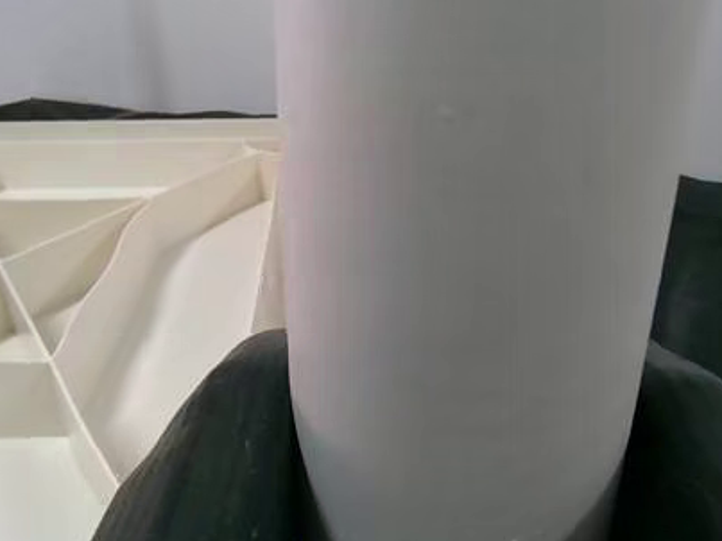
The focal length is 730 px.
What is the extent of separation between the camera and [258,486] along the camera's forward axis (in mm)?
62

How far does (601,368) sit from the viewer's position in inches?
2.37

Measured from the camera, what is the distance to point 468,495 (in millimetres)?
61

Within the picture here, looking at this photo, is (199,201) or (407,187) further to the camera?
(199,201)

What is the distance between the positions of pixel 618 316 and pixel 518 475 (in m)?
0.02

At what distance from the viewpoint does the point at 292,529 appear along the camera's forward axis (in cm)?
7.0

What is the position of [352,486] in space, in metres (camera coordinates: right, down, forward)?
(-0.001, 0.020, 0.065)

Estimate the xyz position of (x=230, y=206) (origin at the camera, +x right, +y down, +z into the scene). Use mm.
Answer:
(-73, -35, 404)

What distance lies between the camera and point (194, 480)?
0.199 ft

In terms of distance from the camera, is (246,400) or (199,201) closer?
(246,400)

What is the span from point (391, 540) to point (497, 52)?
0.04 meters

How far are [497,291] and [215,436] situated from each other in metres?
0.03

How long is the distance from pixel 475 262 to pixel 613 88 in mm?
17

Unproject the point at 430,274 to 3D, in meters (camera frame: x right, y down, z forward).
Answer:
(0.005, 0.000, 0.057)

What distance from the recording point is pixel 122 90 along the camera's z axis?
0.74 metres

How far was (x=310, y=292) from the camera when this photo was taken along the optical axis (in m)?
0.06

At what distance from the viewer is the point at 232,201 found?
0.41 m

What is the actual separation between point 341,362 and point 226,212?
0.35 metres

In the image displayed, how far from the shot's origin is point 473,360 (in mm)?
58

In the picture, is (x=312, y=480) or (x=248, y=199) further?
(x=248, y=199)

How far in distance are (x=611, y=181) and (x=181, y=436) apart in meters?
0.04
